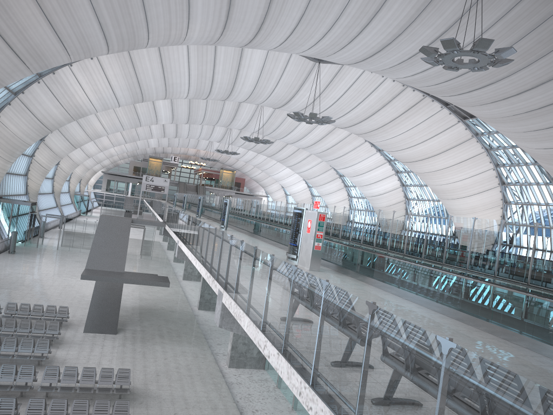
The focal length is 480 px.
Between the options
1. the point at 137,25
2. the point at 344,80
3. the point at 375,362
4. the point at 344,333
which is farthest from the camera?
the point at 344,80

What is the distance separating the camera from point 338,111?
46.3 meters

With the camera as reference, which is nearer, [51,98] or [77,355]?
[77,355]

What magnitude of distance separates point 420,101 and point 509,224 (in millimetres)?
34700

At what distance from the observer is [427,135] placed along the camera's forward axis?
1835 inches

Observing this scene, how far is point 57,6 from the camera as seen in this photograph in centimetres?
2095

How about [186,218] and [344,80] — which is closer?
[186,218]

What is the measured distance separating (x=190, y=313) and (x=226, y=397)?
11.8 m

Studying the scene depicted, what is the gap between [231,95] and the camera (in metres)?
45.0

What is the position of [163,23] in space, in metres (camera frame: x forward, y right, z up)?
(24.36, -5.75, 9.35)

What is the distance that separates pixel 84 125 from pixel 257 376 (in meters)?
45.3

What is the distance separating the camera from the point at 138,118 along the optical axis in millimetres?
58297

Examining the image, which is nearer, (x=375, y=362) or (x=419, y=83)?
(x=375, y=362)

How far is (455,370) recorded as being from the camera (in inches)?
110

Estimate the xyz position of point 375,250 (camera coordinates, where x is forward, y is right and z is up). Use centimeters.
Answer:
(1599, 329, -145)

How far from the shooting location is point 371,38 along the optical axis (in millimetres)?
27235

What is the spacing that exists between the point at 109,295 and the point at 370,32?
65.4ft

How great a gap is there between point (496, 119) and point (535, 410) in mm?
36584

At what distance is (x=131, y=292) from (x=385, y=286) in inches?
889

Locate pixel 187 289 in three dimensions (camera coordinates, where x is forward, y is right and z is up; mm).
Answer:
(35166, -6563, -6047)

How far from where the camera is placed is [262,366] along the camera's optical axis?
20218 millimetres

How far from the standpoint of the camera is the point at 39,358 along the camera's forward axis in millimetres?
16572

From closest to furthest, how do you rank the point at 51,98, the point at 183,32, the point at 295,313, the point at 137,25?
the point at 295,313 < the point at 137,25 < the point at 183,32 < the point at 51,98
